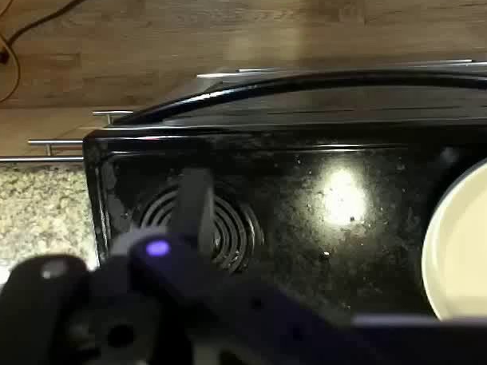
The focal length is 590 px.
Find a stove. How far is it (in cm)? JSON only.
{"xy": [337, 159], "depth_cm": 75.8}
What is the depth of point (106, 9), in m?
1.620
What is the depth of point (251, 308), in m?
0.090
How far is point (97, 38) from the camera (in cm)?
164.2
